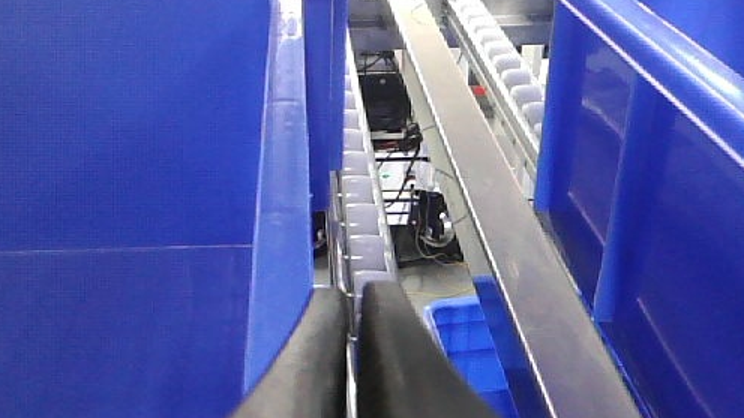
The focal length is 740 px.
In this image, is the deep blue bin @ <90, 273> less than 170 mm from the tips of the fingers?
No.
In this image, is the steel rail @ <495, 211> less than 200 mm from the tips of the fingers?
No.
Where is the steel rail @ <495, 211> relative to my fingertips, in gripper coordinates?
85 mm to the right, then 121 mm down, then 284 mm forward.
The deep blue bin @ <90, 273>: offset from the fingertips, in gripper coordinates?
146 mm to the left, then 147 mm down, then 264 mm forward.
